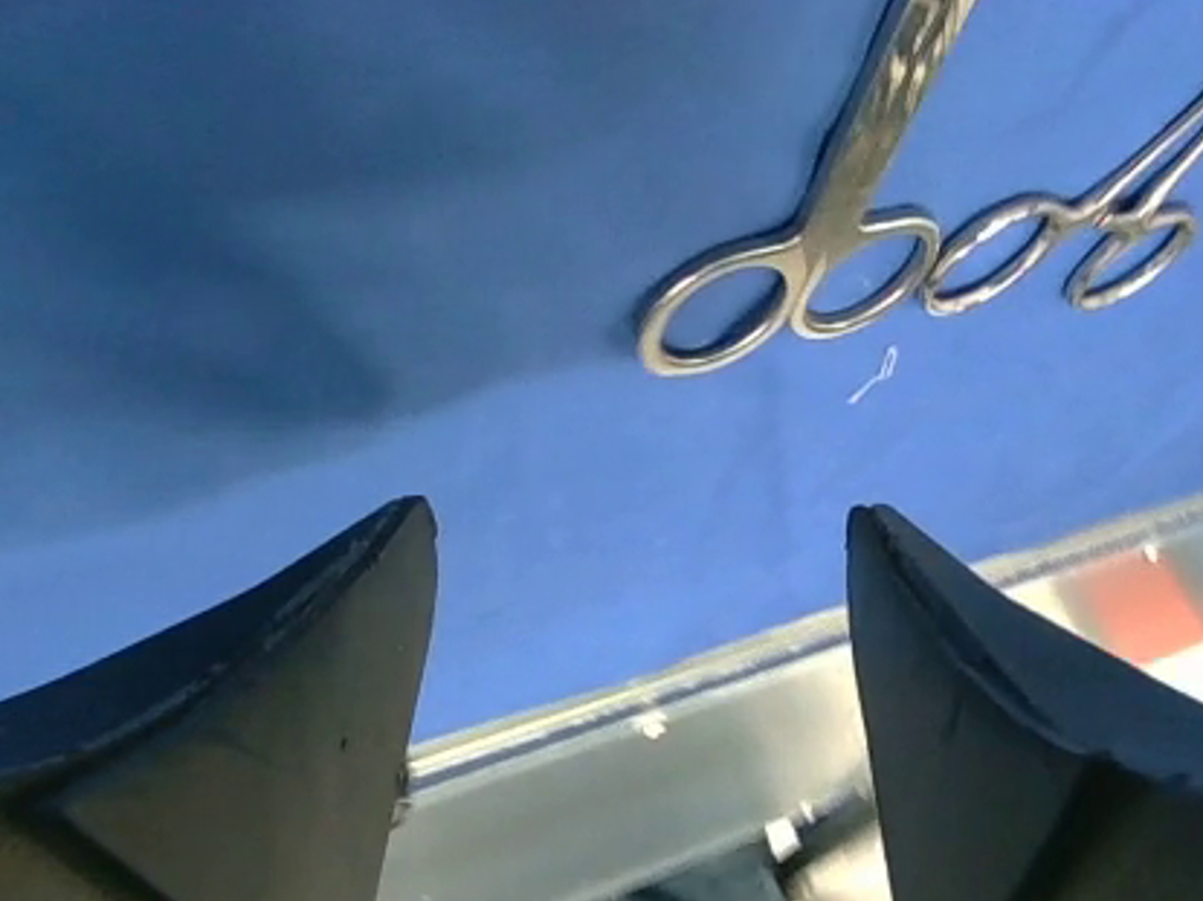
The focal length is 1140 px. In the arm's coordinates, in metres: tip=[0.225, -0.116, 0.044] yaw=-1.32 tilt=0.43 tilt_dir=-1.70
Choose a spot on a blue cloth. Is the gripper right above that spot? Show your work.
Blue cloth: pixel (268, 68)
Where the gripper would land: (569, 345)
Offset right in the image ≈ -0.023 m
Offset up in the image ≈ 0.064 m
Image right, in the arm's axes = (cos(yaw), sin(yaw)) = (cos(-1.32), sin(-1.32)) = (0.248, -0.969)
Image up, in the arm's axes = (-sin(yaw), cos(yaw)) = (0.969, 0.248)
Move = offset right × image right + offset up × image up = -0.023 × (0.248, -0.969) + 0.064 × (0.969, 0.248) = (0.056, 0.038) m
Target = tip + move = (0.225, -0.116) + (0.056, 0.038) = (0.281, -0.078) m
Distance to move = √(0.056² + 0.038²) = 0.068 m
Lined up (within 0.02 m)? 0.068 ≥ 0.02, so no
